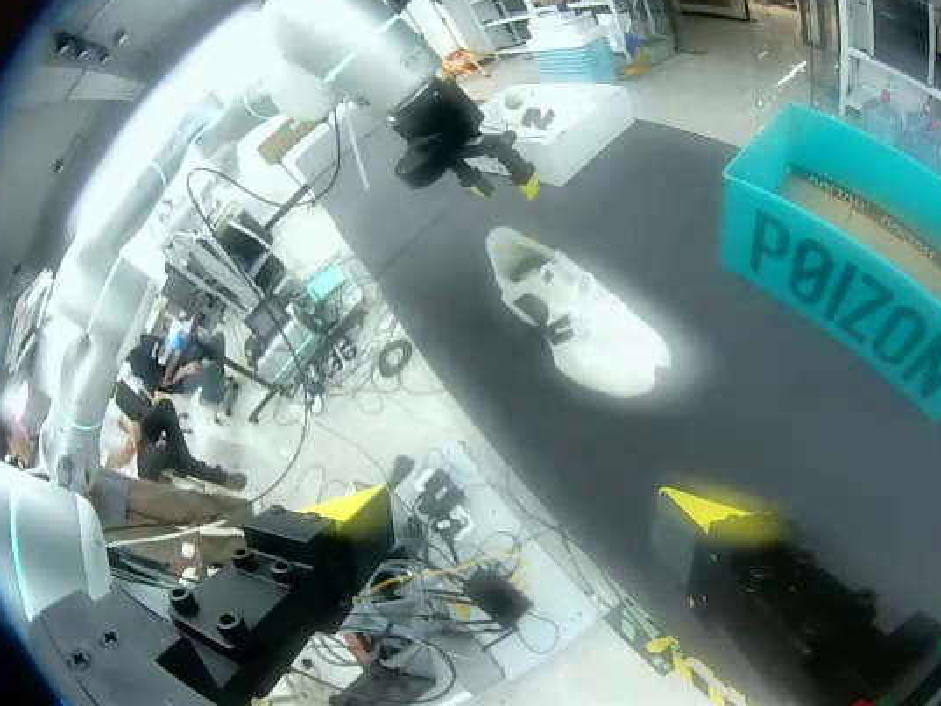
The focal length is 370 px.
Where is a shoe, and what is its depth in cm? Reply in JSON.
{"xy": [607, 351], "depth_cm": 40.3}
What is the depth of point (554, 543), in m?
1.015
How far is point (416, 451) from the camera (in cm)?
142.2
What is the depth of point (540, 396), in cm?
47.4
